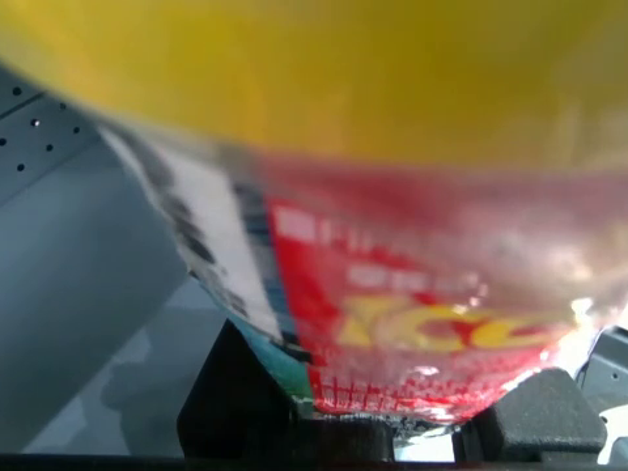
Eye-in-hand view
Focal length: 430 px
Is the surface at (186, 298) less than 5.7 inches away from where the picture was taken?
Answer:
No.
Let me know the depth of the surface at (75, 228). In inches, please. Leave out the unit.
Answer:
11.1
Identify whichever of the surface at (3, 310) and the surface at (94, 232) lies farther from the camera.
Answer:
surface at (94, 232)
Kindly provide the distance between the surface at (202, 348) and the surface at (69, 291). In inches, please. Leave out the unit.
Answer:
3.4
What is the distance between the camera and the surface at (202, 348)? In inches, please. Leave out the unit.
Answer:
9.7
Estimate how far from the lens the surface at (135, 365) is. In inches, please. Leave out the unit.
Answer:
9.3
